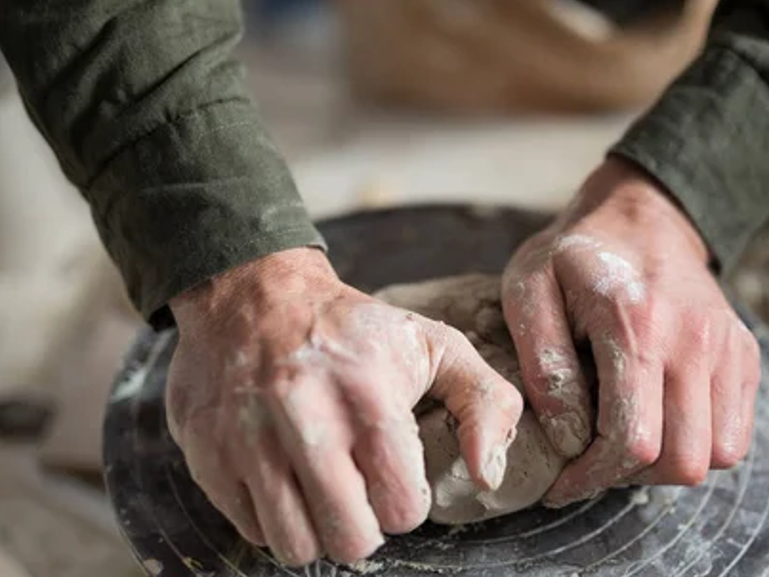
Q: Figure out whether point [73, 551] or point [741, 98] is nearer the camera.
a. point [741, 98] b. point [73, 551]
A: a
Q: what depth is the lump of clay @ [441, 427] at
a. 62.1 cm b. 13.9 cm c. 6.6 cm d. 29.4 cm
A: a
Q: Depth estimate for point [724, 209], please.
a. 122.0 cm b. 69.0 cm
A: b
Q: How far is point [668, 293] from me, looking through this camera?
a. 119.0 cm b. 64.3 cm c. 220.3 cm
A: b
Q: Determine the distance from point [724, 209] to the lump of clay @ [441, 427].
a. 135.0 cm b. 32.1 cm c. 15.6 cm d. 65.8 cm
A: c
